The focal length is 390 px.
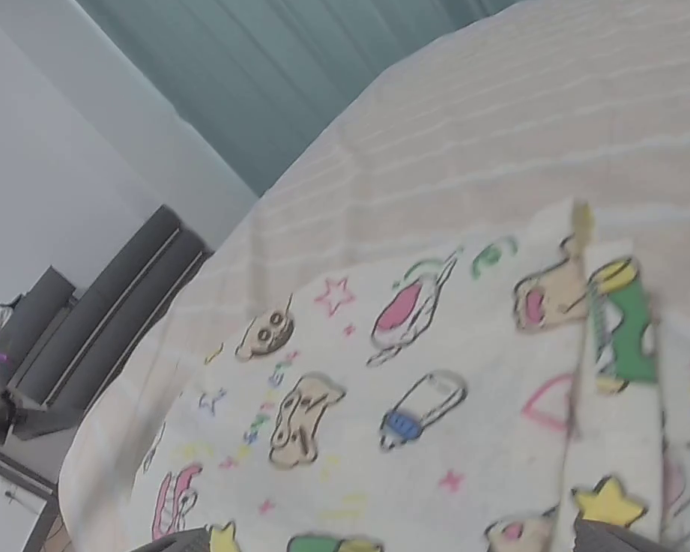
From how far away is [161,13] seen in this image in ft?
5.490

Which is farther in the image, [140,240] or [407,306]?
[140,240]

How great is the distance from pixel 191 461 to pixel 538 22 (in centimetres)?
86.0

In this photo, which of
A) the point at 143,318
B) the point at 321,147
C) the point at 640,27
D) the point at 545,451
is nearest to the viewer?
the point at 545,451

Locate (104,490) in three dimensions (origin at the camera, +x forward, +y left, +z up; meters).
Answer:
(0.336, 0.262, -0.215)

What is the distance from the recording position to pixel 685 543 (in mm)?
63

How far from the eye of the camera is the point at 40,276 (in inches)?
66.58

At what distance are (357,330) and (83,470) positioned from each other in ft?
1.564

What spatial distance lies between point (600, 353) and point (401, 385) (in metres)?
0.080

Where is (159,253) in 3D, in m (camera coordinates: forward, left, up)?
(2.013, 0.998, 0.140)

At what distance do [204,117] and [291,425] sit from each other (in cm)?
228.5

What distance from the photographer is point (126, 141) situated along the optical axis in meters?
1.957

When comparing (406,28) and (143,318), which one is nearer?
(406,28)

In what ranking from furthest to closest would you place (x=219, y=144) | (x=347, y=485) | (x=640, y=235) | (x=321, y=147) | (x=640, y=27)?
(x=219, y=144) > (x=321, y=147) > (x=640, y=27) > (x=640, y=235) > (x=347, y=485)

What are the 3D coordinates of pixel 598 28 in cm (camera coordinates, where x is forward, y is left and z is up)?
(42.7, -33.2, 35.5)

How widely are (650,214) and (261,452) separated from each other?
0.772 feet

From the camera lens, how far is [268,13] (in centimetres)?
154.3

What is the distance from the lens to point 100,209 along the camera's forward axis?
74.90 inches

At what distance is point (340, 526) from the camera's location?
11.6 centimetres

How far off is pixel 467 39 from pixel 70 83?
200.9 cm

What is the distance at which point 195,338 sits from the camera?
1.530ft

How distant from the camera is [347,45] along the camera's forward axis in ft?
5.039

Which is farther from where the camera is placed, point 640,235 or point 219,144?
point 219,144
